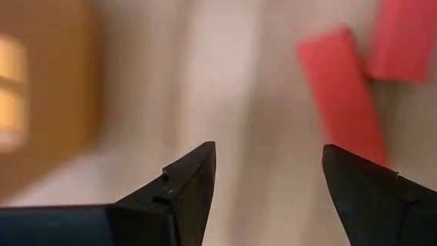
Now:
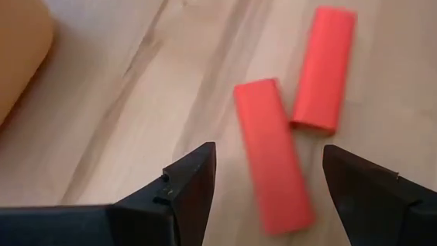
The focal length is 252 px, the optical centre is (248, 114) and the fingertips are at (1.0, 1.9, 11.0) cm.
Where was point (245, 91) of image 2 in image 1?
[310, 48]
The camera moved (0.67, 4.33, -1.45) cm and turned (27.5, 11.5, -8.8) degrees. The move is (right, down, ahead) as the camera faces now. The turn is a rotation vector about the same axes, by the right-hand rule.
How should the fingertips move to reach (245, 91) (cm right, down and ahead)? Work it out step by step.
Match in image 1: (310, 48)
Lens distortion: small
Corrected for the turn = (310, 48) rotated by (-27.5, -11.5, 8.8) degrees = (257, 178)
Disparity in y = 178 - 91 = 87 px
Pixels from centre = 178 - 114 = 64 px
Depth = (focal length × move down - pixels from centre × move ahead) / disparity = (252 × 4.33 - 64 × (-1.45)) / 87 = (1091.16 - (-92.8)) / 87 = 1183.96 / 87 = 13.6 cm
Right of the camera = (x - centre x) × depth / focal length = (245 - 248) × 13.6 / 252 = -0.2 cm
Down from the camera = (y - centre y) × depth / focal length = (91 - 114) × 13.6 / 252 = -1.2 cm
From the fingertips = (right, down, depth) - fingertips = (-0.2, -1.2, 13.6) - (1.0, 1.9, 11.0) = (-1.2, -3.1, 2.6) cm
Would the fingertips close on that exact spot? no
